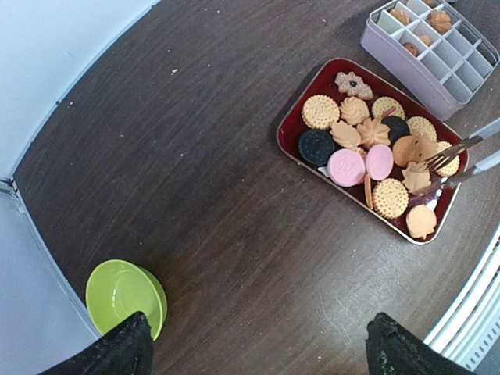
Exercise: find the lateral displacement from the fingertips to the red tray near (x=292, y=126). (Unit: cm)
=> right 4.0 centimetres
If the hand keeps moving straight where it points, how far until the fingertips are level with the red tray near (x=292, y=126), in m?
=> 0.263 metres
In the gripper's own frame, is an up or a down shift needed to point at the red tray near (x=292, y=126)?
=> up
